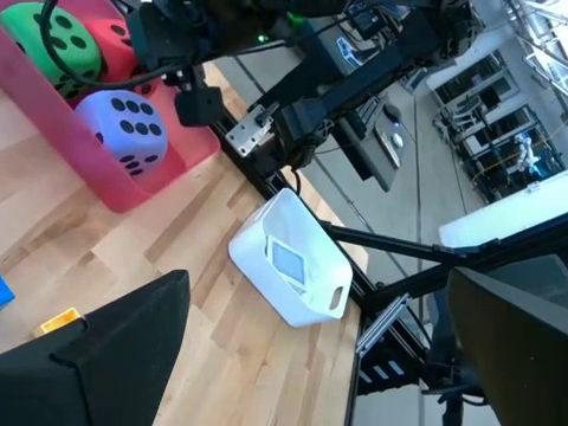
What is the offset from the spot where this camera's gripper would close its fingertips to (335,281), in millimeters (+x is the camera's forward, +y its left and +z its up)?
(546, -77, -96)

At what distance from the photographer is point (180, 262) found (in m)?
0.498

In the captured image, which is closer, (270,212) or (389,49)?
(389,49)

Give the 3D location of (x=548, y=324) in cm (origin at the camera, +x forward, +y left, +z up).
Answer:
(7.1, -5.0, -2.1)

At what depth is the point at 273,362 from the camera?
54.0cm

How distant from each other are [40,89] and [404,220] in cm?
353.8

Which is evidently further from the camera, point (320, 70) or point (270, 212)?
point (320, 70)

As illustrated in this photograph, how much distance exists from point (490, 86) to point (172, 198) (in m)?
5.319

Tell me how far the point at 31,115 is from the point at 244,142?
0.349 metres

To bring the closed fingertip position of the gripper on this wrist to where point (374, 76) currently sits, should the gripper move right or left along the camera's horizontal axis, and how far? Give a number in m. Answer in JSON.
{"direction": "right", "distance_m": 0.124}

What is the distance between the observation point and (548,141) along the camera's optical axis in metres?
4.608

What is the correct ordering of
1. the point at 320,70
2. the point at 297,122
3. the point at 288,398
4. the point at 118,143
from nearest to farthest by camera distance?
the point at 118,143, the point at 288,398, the point at 297,122, the point at 320,70

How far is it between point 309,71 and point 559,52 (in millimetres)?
4821

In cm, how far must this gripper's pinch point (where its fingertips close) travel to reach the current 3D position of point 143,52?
34.4

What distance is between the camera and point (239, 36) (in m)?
0.384

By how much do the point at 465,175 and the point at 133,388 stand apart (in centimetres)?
569.0

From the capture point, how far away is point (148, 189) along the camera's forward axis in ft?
1.641

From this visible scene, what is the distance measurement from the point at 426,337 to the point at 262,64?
2.657 meters

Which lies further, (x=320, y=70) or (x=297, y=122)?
(x=320, y=70)

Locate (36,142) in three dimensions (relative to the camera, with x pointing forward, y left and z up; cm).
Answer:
(42.2, 27.4, 7.8)

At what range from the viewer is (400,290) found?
747 mm

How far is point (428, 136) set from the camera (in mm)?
5203

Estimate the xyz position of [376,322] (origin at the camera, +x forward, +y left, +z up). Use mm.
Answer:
(738, -180, -212)

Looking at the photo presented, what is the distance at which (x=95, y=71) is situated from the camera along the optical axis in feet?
1.463

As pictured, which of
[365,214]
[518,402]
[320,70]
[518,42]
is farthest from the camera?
[518,42]

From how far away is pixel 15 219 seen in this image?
0.370 meters

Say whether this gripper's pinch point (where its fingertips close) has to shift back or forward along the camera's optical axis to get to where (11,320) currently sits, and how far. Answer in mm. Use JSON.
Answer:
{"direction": "forward", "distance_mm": 221}
